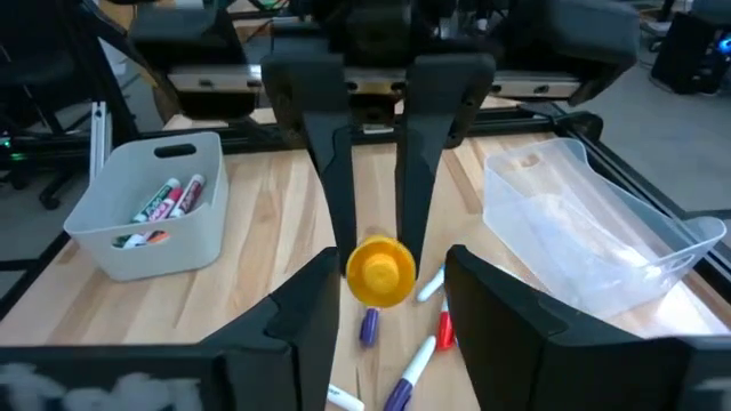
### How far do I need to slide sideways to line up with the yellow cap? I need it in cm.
0.6 centimeters to the left

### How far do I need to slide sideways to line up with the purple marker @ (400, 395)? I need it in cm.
1.9 centimeters to the right

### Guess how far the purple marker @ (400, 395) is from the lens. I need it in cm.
approximately 29.2 centimeters

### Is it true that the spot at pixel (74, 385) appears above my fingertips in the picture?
no

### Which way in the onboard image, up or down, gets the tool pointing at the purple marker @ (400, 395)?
down

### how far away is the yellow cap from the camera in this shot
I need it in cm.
approximately 9.4 centimeters

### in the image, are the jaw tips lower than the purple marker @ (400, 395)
no

